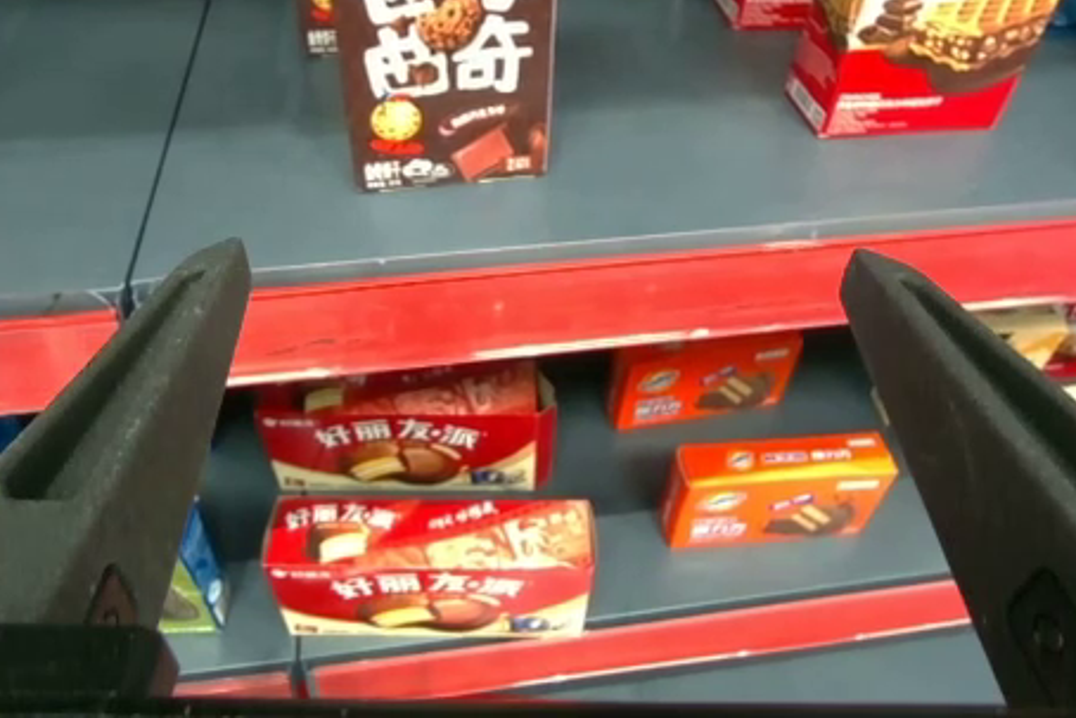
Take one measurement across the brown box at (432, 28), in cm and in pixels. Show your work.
Actual span ≈ 8.8 cm
Edges: (337, 28), (553, 28)
Apparent span = 553 − 337 = 216 px
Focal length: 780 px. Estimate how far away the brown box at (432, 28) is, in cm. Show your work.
Depth = focal length × actual span / apparent span = 780 × 8.8 / 216 = 31.8 cm
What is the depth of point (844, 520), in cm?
68.7
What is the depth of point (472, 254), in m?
0.34
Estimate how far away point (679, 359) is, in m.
0.72
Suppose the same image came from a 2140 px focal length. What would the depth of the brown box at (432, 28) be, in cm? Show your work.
Depth = focal length × actual span / apparent span = 2140 × 8.8 / 216 = 87.2 cm
